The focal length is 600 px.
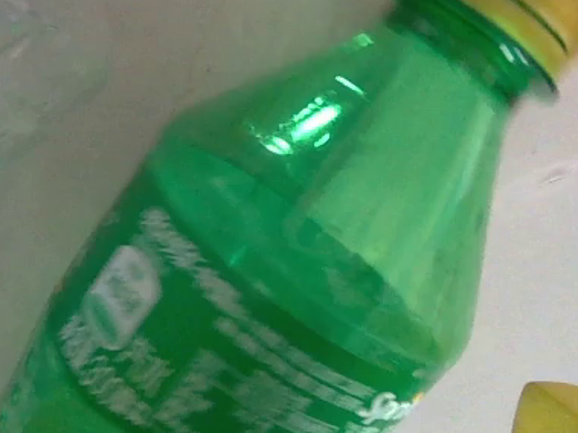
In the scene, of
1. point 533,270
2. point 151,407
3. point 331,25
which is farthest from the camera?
point 533,270

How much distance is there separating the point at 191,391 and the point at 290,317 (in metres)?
0.016

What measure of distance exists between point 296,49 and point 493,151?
5.0 centimetres

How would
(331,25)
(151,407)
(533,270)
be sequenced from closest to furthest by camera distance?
(151,407) < (331,25) < (533,270)

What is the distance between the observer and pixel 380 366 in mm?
83

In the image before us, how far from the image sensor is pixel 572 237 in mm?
145

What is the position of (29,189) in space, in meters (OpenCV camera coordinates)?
(-0.057, -0.006, 0.127)

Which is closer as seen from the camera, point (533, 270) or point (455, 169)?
point (455, 169)

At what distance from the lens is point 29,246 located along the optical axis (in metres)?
0.132

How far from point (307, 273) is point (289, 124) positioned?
20 mm

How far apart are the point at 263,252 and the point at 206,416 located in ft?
0.077

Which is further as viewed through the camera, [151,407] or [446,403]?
[446,403]

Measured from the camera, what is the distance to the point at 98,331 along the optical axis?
0.081 m

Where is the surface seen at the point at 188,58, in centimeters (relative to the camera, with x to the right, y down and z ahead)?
(-2.1, -3.3, 12.1)

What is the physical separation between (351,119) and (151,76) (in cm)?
5.7

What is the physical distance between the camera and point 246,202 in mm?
77

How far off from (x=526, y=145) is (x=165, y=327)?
0.095m

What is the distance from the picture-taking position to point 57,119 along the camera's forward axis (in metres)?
0.123

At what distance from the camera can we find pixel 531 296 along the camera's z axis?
0.149 meters

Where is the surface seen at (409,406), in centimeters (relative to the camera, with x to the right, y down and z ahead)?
(1.8, 2.8, 9.1)

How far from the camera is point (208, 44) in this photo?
0.397 feet

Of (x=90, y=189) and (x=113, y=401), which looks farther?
(x=90, y=189)

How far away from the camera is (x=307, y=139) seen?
3.14 inches
